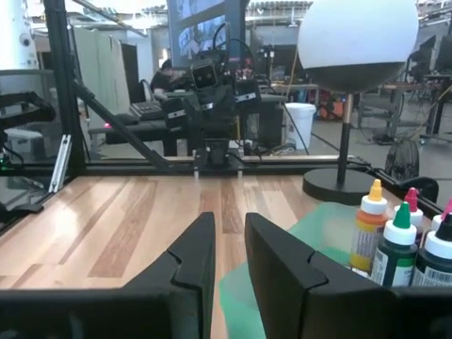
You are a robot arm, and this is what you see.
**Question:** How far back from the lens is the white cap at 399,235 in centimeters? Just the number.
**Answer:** 30.0

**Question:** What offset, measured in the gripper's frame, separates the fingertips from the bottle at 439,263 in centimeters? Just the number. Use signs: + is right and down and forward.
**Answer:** [21.1, 12.2, 13.7]

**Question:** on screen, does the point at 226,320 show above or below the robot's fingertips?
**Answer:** below

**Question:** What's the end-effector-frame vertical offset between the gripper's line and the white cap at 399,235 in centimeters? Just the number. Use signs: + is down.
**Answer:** 10.9

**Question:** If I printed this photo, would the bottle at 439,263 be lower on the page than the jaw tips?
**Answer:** yes

